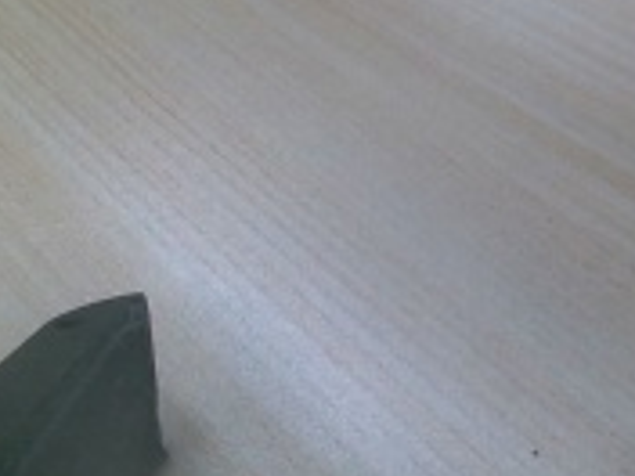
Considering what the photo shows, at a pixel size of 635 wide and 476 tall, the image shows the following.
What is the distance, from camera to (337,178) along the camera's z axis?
0.126 metres

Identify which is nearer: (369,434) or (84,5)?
(369,434)

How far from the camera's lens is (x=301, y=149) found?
13.0 centimetres

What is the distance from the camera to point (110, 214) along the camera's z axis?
0.414 feet

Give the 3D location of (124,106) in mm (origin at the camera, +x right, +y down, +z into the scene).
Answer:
(-32, -22, 138)

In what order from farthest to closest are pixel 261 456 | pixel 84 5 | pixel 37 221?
pixel 84 5 → pixel 37 221 → pixel 261 456

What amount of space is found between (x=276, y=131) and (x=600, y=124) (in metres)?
0.054

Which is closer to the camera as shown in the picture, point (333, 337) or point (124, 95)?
point (333, 337)

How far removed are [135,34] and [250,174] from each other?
0.039 m

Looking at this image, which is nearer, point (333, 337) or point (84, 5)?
point (333, 337)

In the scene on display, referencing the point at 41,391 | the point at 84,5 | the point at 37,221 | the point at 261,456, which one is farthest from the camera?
the point at 84,5

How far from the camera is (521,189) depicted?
0.122 metres

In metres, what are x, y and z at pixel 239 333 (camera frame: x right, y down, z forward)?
(-0.011, 0.014, 0.113)

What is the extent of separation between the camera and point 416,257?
0.117m

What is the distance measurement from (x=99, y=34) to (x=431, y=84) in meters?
0.061

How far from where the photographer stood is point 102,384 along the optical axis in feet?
0.258

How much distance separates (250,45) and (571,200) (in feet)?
0.207

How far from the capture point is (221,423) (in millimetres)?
106

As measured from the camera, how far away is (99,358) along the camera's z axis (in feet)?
0.261

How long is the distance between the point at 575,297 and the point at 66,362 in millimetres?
70

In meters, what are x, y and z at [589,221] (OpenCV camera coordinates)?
(0.042, -0.002, 0.117)

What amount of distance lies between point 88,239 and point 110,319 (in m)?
0.040

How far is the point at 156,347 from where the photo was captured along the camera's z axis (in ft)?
0.371
